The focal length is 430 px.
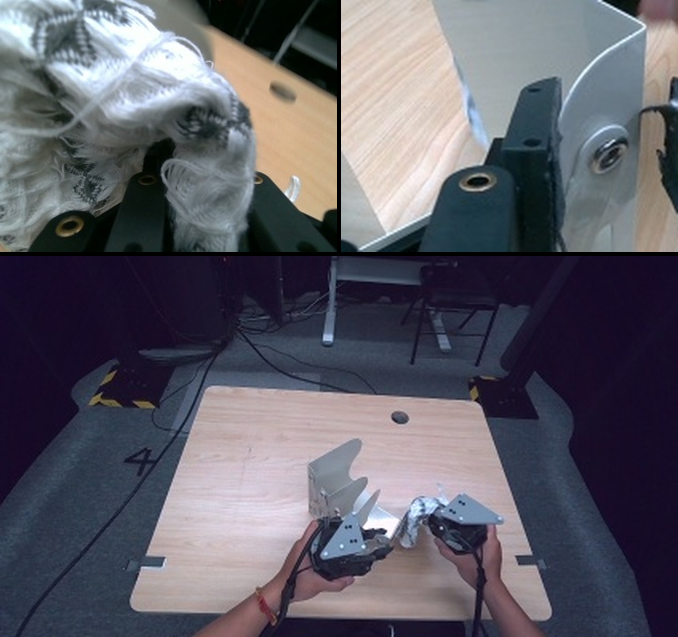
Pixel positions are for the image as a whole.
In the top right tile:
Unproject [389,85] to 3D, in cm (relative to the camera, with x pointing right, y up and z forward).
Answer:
(-10.2, 3.5, 39.8)

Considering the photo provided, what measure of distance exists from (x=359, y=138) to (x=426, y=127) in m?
0.05

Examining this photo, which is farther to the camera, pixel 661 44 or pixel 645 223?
pixel 661 44

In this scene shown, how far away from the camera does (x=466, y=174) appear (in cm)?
7.9

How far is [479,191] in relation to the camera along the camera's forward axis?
0.07 meters

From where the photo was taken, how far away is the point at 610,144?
4.16 inches

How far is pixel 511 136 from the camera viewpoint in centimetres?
8.5

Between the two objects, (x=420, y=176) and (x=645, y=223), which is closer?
(x=645, y=223)

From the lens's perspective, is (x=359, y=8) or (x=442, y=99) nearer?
(x=442, y=99)

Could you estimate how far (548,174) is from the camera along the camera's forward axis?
0.266ft

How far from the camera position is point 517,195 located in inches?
3.10

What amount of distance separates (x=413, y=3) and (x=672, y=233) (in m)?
0.41

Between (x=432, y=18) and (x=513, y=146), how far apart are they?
16.75 inches

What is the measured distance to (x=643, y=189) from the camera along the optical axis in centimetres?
25.9

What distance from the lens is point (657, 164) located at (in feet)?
0.89

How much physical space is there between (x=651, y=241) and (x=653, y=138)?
83mm

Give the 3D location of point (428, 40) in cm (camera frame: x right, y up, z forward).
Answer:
(-7.8, 8.5, 44.7)
